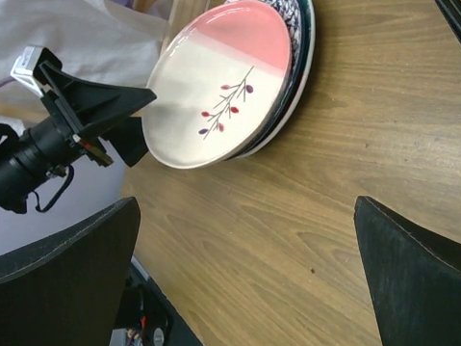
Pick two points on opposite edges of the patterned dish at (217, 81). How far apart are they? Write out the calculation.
True size ≈ 20.2 cm
Opposite edges: (160, 161), (273, 10)
Apparent size = √((273 − 160)² + (161 − 10)²) = 189 px
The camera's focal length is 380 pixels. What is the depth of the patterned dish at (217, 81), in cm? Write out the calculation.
Depth = focal length × true size / apparent size = 380 × 20.2 / 189 = 40.6 cm
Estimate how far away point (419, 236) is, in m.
0.10
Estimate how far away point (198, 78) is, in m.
0.46
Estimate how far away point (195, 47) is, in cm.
47.2
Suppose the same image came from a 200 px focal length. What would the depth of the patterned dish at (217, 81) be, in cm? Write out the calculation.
Depth = focal length × true size / apparent size = 200 × 20.2 / 189 = 21.4 cm
